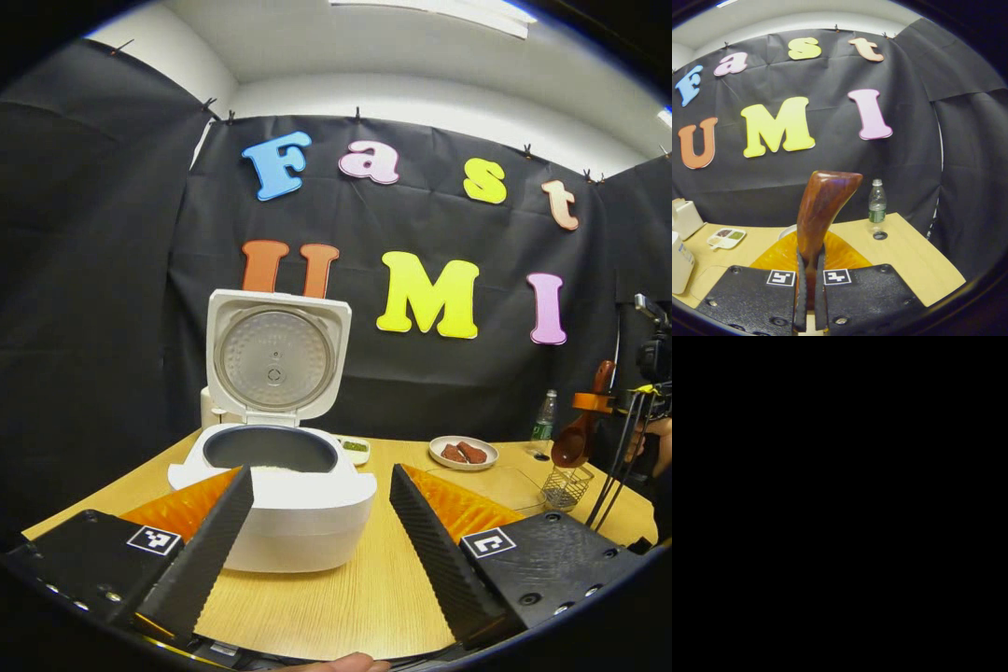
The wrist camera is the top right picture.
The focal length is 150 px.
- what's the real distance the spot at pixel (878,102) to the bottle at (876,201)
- Looks like 585 mm.
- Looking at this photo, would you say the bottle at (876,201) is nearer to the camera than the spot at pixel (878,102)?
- Yes
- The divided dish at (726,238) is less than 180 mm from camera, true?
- No
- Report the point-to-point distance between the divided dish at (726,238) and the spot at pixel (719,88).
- They're about 946 mm apart.
